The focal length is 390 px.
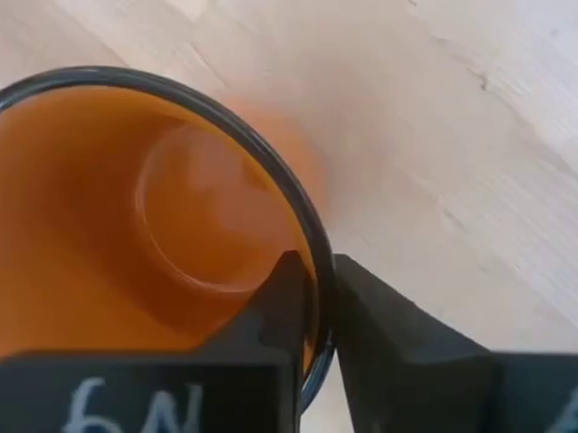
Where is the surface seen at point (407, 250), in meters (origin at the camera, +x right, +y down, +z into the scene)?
(0.056, 0.016, 0.185)

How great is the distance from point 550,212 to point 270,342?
0.533 feet

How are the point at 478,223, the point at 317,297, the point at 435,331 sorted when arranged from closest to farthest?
the point at 435,331 → the point at 317,297 → the point at 478,223

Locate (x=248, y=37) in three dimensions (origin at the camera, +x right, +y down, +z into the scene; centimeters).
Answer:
(-1.7, -7.6, 16.5)

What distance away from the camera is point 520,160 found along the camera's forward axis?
16.7 centimetres

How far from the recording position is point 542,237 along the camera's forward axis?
0.176m

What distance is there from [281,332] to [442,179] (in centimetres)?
13.3

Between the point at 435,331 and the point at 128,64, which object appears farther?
the point at 128,64

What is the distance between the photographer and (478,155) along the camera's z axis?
169 mm

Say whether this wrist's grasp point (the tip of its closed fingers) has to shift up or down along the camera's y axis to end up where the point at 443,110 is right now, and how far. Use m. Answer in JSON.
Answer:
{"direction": "up", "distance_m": 0.063}

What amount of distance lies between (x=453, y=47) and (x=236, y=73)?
90 millimetres

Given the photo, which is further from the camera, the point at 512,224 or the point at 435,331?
the point at 512,224

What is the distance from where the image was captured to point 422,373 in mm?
53

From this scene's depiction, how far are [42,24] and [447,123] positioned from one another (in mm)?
186

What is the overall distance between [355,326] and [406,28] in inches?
5.09

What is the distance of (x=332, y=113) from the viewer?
17.1 centimetres

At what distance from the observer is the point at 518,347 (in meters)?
0.194

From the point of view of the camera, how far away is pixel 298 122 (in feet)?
0.569

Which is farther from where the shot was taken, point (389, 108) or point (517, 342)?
point (517, 342)

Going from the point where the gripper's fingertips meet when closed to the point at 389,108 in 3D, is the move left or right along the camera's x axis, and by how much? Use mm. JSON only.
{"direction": "right", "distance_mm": 34}

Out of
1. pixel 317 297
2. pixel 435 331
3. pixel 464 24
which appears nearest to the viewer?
pixel 435 331

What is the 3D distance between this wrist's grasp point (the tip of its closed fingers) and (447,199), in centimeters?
9.5

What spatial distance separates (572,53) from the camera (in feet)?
0.502

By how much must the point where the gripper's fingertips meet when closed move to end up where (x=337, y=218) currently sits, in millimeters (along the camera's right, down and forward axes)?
(14, -17, 75)

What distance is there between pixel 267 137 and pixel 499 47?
0.101 meters

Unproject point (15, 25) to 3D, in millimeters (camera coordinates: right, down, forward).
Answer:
(-126, -88, 175)

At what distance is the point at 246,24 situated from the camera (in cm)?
16.4
